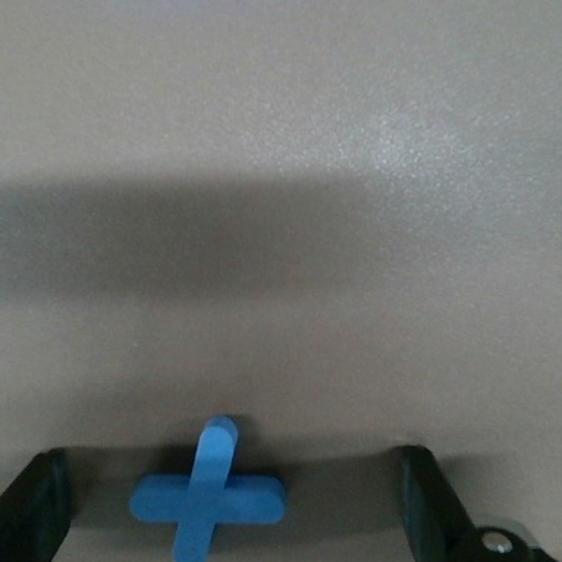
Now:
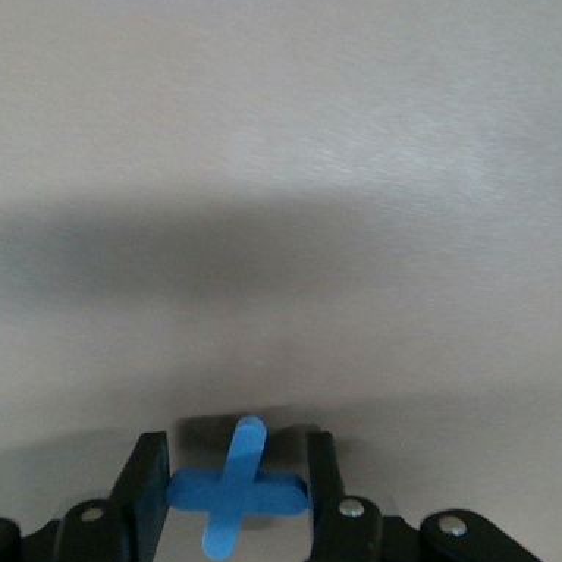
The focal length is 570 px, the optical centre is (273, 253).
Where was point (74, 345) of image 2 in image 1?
out of view
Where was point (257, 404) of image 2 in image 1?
[155, 393]
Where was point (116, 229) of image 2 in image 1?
[7, 192]
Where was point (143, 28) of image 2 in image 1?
out of view
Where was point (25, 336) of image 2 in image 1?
out of view
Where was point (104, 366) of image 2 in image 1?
out of view
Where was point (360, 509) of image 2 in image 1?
on the gripper
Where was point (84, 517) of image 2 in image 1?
on the gripper
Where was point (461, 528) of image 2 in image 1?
on the gripper
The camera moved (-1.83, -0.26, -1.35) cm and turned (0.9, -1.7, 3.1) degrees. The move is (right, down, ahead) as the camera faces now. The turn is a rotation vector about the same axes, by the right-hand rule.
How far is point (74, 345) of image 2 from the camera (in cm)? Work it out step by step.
Match in image 1: out of view, so can't triangulate
Depth by eye ≈ 15.2 cm
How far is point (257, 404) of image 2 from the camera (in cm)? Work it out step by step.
Match in image 1: (155, 393)
Lens distortion: small
Corrected for the turn = (155, 393) rotated by (-0.9, 1.7, -3.1) degrees = (180, 407)
Parallax in x = 180 − 257 = -77 px
Pixels from centre = 180 − 273 = -93 px
Depth = (focal length × move right − pixels from centre × move ahead) / parallax = (570 × (-1.83) − (-93) × (-1.35)) / (-77) = (-1043.1 − 125.55) / (-77) = -1168.65 / (-77) = 15.2 cm
